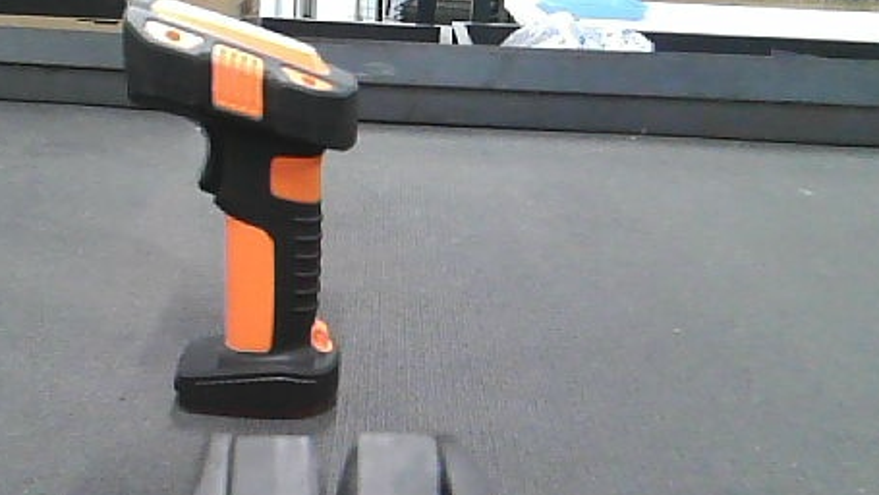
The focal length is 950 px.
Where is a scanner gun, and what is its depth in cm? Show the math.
Pixel: (252, 209)
Edges: (240, 20), (240, 416)
Apparent span = 416 − 20 = 396 px
Physical span ≈ 18.0 cm
Distance from the camera = focal length × physical span / apparent span = 950 × 18.0 / 396 = 43.2 cm
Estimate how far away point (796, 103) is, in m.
0.96
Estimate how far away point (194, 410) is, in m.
0.45
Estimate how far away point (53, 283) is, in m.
0.58
